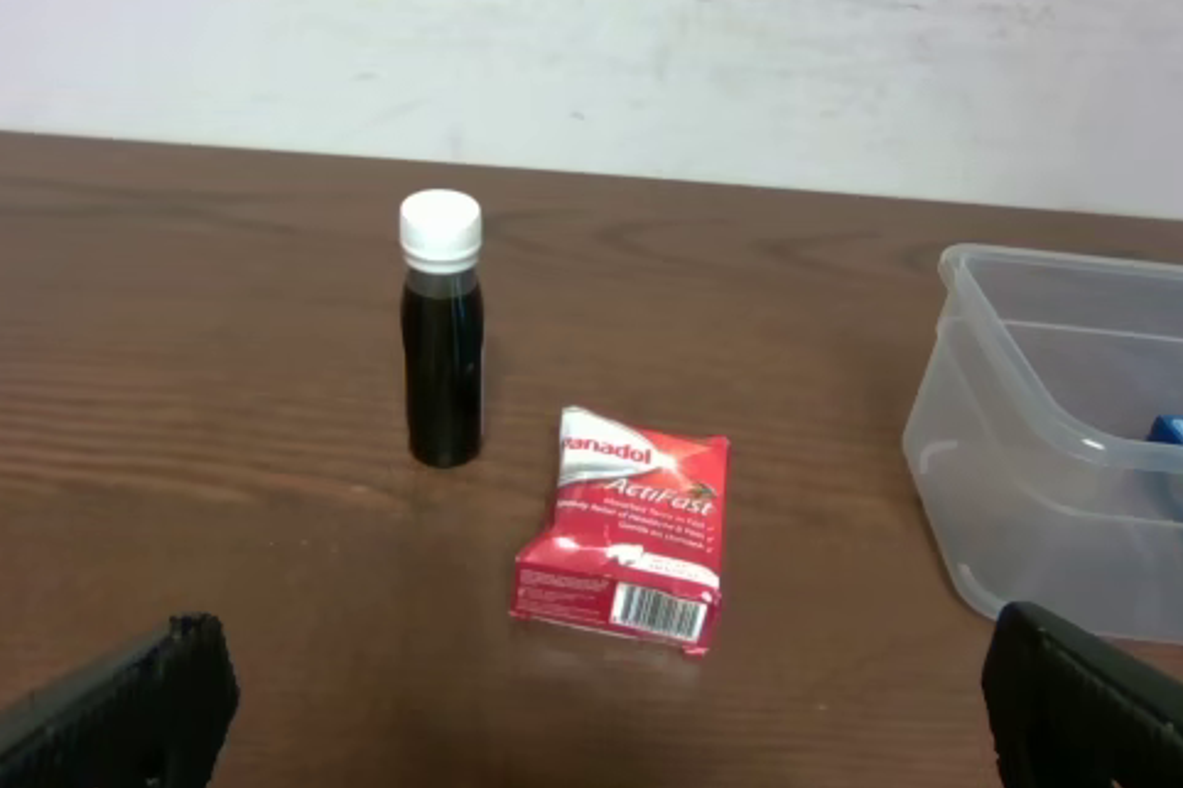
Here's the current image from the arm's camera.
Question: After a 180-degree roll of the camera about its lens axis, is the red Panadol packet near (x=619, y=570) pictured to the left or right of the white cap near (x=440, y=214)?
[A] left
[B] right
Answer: [A] left

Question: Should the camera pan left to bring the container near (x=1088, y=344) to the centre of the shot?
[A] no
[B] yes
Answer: [A] no

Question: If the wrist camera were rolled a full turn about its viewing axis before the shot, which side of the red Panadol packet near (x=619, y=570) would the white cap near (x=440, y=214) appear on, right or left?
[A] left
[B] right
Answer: [A] left

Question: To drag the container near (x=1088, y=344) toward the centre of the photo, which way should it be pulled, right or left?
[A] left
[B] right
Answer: [A] left

